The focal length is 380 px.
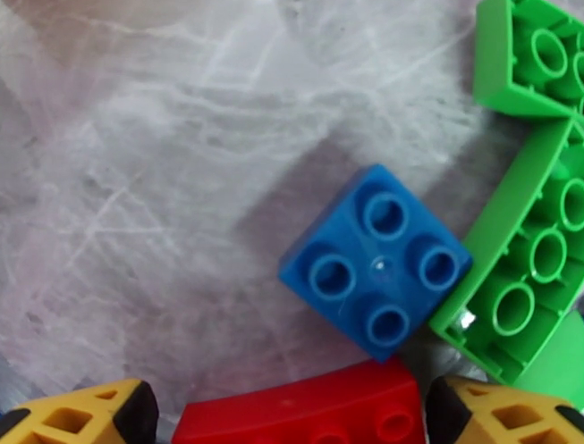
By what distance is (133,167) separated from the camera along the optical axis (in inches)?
3.65

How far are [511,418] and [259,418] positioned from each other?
0.06 m

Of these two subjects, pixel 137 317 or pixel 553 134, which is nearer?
pixel 553 134

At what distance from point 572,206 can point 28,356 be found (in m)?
0.17

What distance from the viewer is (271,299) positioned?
9.6 cm

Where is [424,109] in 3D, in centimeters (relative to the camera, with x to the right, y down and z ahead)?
(3.5, -3.0, 9.2)

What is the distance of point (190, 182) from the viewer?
9.3 centimetres

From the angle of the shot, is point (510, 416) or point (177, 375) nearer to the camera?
point (510, 416)

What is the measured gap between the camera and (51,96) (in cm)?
9.0

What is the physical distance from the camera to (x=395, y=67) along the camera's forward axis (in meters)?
0.09

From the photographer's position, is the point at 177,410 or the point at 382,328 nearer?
the point at 382,328

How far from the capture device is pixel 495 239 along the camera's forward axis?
0.08 meters

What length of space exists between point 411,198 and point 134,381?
8.1cm

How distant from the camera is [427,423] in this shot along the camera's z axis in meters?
0.09

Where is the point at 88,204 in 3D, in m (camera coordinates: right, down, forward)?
(-0.056, -0.005, 0.093)

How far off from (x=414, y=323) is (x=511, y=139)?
6.1cm

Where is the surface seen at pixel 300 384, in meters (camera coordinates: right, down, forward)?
(0.002, 0.044, 0.096)

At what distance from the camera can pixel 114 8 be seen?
0.289 feet

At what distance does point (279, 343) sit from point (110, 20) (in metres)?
0.10

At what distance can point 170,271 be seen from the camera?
0.312 ft

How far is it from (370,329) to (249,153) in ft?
0.17
